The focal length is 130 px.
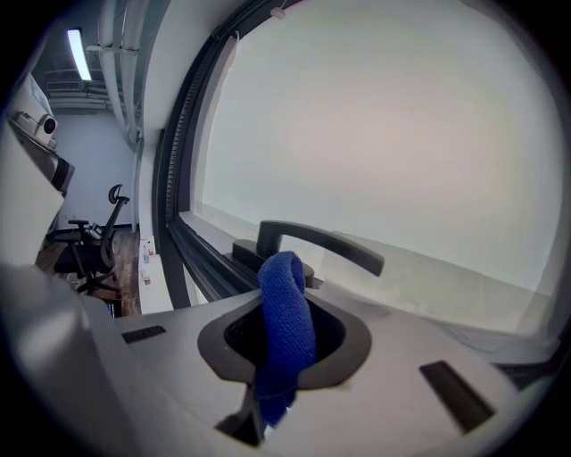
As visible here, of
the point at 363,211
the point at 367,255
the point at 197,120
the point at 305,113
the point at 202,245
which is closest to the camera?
the point at 367,255

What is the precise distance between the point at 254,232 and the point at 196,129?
409 mm

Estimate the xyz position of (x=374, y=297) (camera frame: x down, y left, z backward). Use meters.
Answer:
(0.072, -0.085, -0.111)

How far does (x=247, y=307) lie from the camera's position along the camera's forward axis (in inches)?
2.90

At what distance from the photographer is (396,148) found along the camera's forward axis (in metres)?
0.088

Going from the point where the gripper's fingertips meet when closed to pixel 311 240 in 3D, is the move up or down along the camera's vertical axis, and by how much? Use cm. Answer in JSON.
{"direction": "up", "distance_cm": 3.9}

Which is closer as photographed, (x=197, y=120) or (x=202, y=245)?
(x=202, y=245)

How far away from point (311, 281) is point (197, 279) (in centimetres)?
15.9

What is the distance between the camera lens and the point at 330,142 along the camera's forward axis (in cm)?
12.3

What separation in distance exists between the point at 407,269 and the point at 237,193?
0.255 meters

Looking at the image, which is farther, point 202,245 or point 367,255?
point 202,245

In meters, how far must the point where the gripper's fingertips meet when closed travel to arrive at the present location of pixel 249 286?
0.044

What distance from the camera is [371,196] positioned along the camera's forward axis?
0.107 m

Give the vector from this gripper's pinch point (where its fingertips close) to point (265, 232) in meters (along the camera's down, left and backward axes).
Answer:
(-0.045, 0.018, -0.038)

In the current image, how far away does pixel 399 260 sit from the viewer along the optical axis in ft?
0.317

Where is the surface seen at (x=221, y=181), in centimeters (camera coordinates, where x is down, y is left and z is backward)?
(-9.2, 14.1, -26.2)

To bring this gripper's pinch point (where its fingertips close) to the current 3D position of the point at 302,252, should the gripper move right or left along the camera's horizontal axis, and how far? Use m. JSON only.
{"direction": "right", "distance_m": 0.024}

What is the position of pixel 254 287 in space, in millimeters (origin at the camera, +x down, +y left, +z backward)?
(67, 35, -133)

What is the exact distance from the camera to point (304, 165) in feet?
0.474

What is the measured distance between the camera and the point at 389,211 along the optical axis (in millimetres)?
100

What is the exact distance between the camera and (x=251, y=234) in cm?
21.3

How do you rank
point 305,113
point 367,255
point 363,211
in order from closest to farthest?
point 367,255 < point 363,211 < point 305,113

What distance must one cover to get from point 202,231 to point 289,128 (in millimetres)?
249

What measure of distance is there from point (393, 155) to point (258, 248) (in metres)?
0.165

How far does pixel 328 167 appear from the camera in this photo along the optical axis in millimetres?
128

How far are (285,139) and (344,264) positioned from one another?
16.6 centimetres
